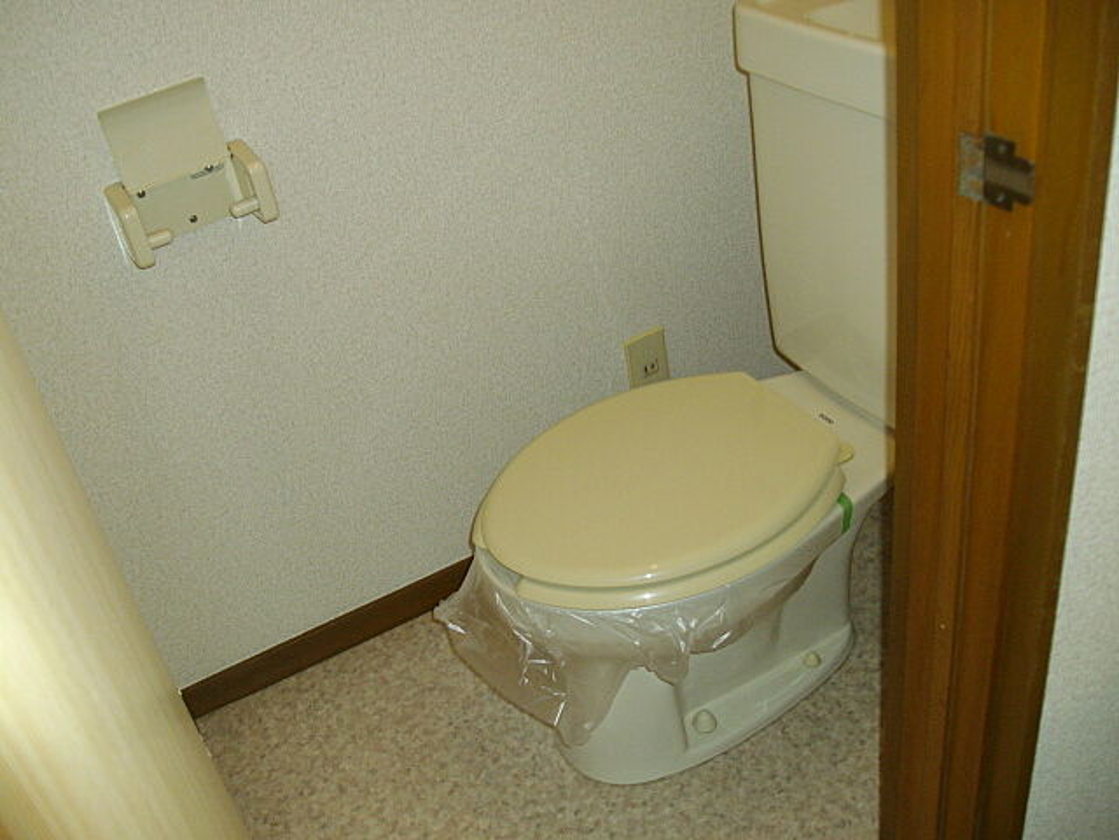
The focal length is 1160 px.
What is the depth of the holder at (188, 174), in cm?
130.8
